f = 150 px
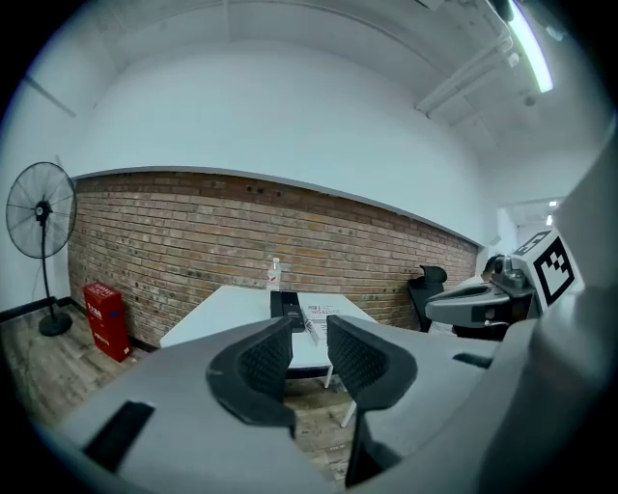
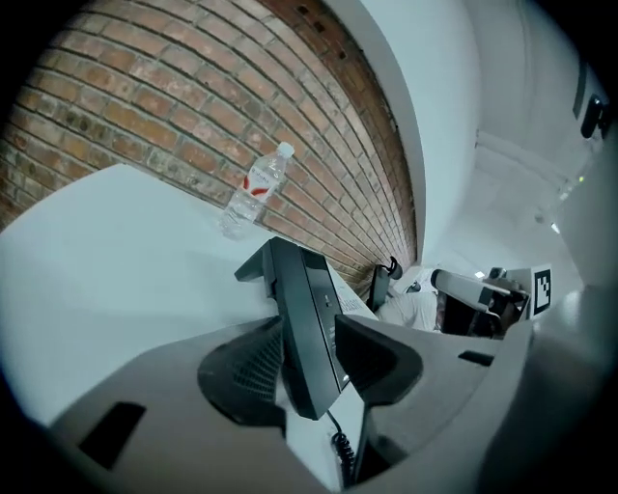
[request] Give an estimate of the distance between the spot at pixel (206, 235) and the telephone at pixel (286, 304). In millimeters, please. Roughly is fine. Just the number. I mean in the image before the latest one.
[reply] 685
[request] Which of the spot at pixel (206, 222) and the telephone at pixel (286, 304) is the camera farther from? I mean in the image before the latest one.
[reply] spot at pixel (206, 222)
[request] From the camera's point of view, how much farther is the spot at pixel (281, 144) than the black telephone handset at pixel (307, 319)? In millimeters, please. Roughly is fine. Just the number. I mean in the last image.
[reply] 107
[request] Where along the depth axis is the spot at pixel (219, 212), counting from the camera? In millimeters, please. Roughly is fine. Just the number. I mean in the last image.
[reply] 358
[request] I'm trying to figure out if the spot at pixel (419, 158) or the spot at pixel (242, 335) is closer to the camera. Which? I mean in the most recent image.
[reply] spot at pixel (242, 335)
